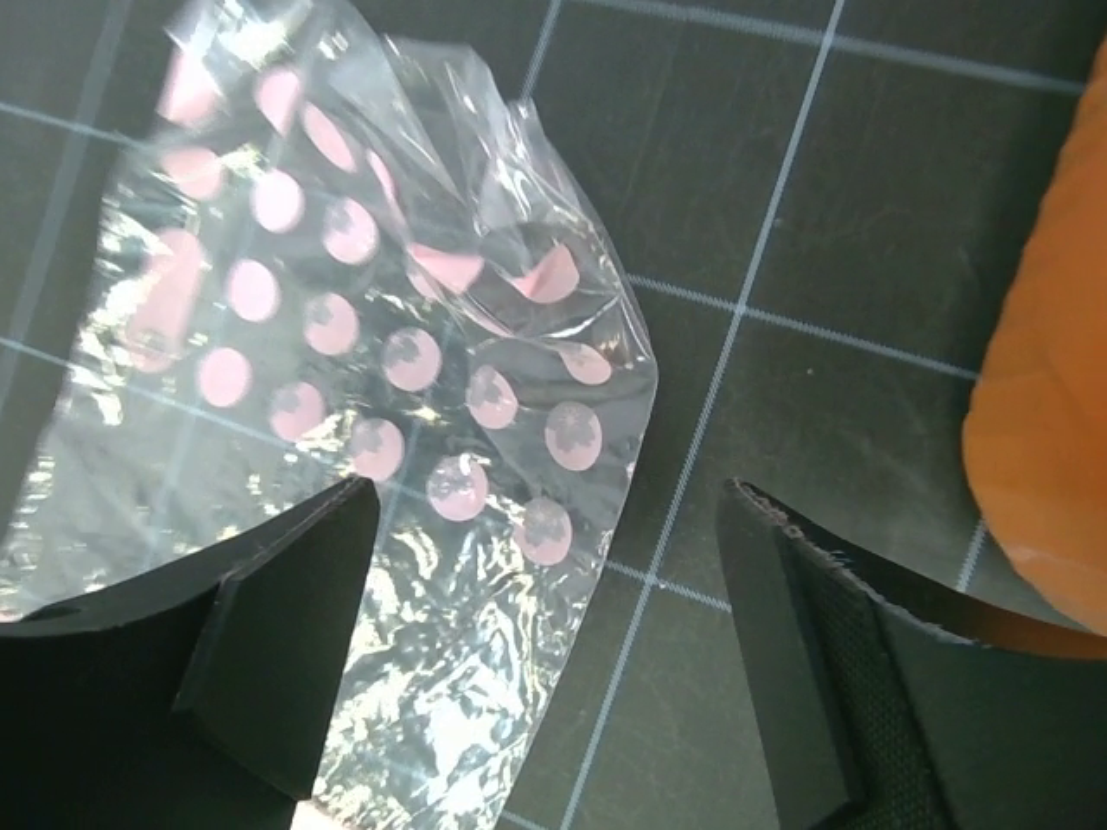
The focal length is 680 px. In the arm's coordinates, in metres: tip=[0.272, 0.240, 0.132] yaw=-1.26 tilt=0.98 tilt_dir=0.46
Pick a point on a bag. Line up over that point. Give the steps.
Bag: at (346, 434)
Where the gripper would land: (613, 486)
Offset right in the picture ≈ -0.112 m
Offset up in the picture ≈ 0.020 m
Picture right, in the arm's axes = (cos(yaw), sin(yaw)) = (cos(-1.26), sin(-1.26)) = (0.306, -0.952)
Picture up, in the arm's axes = (-sin(yaw), cos(yaw)) = (0.952, 0.306)
Move = offset right × picture right + offset up × picture up = -0.112 × (0.306, -0.952) + 0.020 × (0.952, 0.306) = (-0.015, 0.113) m
Target = tip + move = (0.272, 0.240) + (-0.015, 0.113) = (0.257, 0.353) m
Length of the move = √((-0.015)² + 0.113²) = 0.114 m
Lined up before moving (within 0.02 m)? 0.114 ≥ 0.02, so no
